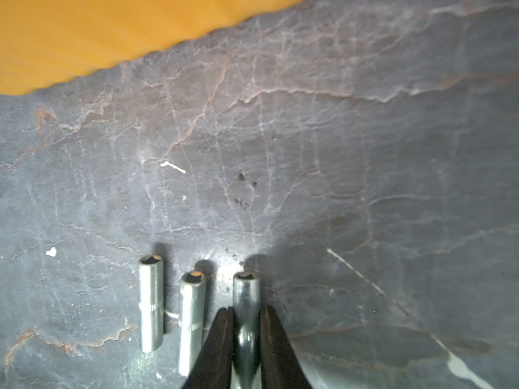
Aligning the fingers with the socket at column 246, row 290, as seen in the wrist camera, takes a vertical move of 1.5 cm up.
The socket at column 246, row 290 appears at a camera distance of 8.9 cm.
